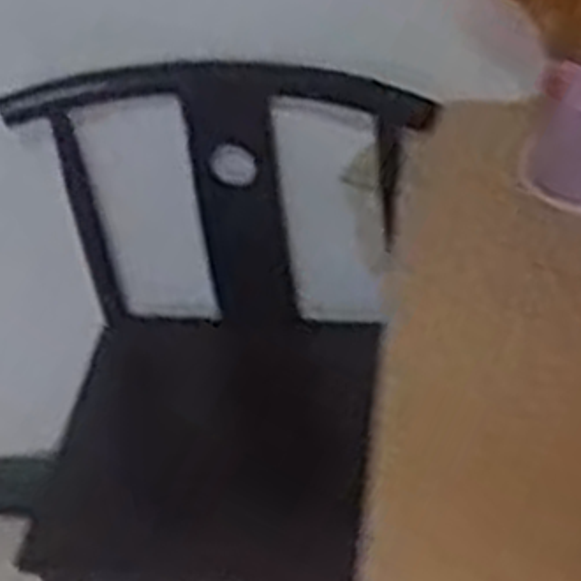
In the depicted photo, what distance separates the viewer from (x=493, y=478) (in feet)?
4.52

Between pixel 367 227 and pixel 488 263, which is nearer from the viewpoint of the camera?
pixel 488 263

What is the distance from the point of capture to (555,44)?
140.8cm

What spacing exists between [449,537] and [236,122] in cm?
51.7

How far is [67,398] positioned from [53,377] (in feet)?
0.12

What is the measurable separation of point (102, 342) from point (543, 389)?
69.7 cm

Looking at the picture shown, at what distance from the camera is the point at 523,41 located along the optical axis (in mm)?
1427

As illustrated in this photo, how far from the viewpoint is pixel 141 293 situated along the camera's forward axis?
1.76 metres

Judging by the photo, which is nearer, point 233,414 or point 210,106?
point 210,106

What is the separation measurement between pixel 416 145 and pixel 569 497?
1.374 feet

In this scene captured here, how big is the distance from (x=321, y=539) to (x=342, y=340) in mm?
337

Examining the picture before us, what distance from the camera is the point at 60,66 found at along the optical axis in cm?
168.4

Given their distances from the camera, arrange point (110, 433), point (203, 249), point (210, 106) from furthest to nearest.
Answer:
1. point (110, 433)
2. point (203, 249)
3. point (210, 106)

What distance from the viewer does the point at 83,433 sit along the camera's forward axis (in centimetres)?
188.5

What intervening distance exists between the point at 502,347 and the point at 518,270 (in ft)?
0.25

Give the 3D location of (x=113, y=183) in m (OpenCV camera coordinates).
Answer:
(-0.206, -0.124, 1.648)

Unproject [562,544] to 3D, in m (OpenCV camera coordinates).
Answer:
(0.279, 0.262, 1.401)

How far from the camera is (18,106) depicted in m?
1.56

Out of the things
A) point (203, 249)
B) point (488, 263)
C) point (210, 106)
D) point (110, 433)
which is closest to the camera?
point (488, 263)

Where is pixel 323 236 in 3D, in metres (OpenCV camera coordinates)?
(0.040, -0.064, 1.672)

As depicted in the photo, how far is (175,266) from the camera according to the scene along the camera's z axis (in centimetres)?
173.0

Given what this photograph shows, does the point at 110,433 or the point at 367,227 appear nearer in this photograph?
the point at 367,227

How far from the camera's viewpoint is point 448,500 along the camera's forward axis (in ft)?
4.58
